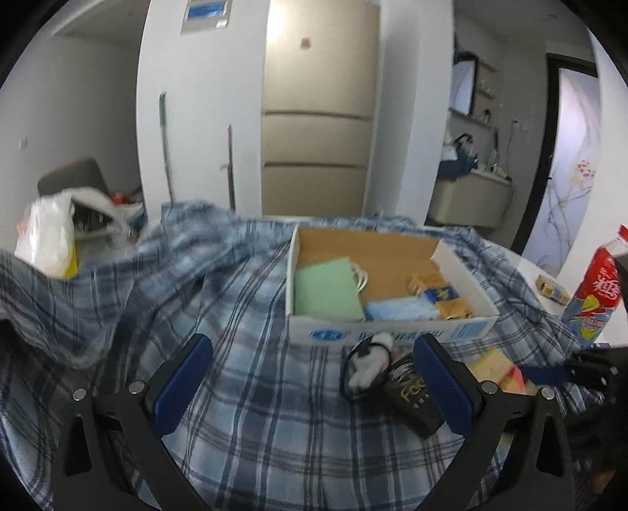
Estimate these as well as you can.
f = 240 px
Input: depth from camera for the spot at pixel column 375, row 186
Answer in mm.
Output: Somewhere near 1615 millimeters.
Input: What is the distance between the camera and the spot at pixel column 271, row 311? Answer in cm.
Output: Roughly 26.2 centimeters.
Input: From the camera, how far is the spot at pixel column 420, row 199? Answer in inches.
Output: Depth: 53.0 inches.
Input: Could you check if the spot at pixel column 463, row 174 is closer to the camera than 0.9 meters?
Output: nope
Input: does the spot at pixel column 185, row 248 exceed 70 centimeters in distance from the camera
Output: nope
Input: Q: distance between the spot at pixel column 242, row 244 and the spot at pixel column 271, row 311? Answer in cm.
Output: About 12.6 centimeters apart.
